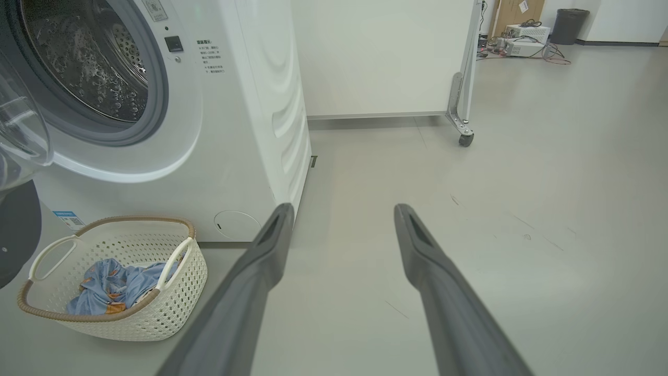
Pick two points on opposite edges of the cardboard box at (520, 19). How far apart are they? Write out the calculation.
Actual span ≈ 45.0 cm
Edges: (491, 19), (539, 19)
Span in pixels = 539 - 491 = 48 px
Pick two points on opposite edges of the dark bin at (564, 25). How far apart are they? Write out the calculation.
Actual span ≈ 21.4 cm
Edges: (555, 23), (579, 29)
Span in pixels = √((579 - 555)² + (29 - 23)²) = 25 px
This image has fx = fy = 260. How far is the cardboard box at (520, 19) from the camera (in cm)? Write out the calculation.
Distance from the camera = focal length × actual span / span in pixels = 260 × 45.0 / 48 = 243.8 cm
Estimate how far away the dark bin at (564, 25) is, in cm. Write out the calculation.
Distance from the camera = focal length × actual span / span in pixels = 260 × 21.4 / 25 = 222.6 cm
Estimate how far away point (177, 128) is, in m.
0.48
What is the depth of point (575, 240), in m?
0.60
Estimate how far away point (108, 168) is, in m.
0.54
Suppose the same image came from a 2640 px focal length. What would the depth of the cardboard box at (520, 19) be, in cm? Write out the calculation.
Distance from the camera = focal length × actual span / span in pixels = 2640 × 45.0 / 48 = 2475.0 cm
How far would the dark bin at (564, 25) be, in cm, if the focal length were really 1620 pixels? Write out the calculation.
Distance from the camera = focal length × actual span / span in pixels = 1620 × 21.4 / 25 = 1386.7 cm
